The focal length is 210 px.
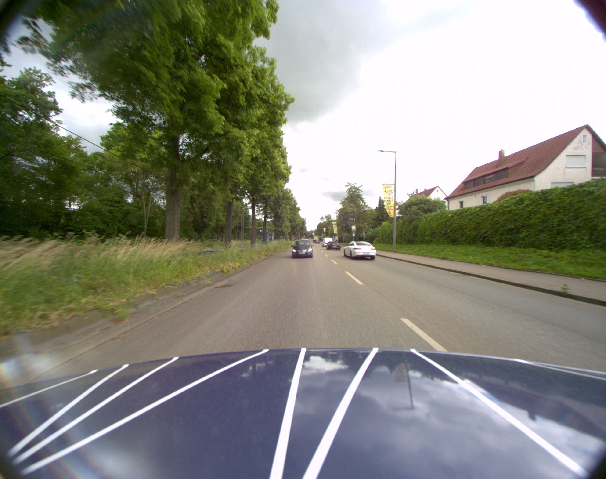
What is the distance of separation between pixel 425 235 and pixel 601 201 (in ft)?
40.8

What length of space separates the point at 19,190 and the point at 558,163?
45492mm

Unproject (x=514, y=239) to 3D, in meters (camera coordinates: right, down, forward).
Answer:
(11.97, -0.12, 12.11)

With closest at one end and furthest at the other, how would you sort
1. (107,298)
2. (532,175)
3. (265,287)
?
(107,298), (265,287), (532,175)

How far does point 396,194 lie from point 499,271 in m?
15.0

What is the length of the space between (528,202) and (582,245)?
327 cm

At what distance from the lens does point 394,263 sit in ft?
48.0

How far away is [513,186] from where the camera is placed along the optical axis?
23178mm

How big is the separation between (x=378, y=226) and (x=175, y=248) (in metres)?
39.2

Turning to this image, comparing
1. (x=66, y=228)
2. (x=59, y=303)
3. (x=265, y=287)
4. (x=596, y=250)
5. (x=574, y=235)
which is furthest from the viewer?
(x=66, y=228)

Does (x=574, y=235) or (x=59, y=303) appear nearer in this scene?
(x=59, y=303)

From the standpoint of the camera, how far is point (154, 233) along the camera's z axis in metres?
29.7

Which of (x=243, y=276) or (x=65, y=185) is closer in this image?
(x=243, y=276)

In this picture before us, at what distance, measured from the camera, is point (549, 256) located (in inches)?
375

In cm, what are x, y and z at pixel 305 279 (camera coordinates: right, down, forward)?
(7, 157, 884)

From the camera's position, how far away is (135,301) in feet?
16.0

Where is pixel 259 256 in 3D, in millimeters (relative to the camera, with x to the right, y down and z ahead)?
(-3463, 1108, 16591)

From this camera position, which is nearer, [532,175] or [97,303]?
[97,303]

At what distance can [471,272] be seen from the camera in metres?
9.84

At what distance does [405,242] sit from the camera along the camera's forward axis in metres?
24.7

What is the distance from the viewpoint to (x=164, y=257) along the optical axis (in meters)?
6.38

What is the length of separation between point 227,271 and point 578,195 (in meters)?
15.4

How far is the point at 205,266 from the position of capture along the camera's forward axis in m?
8.80
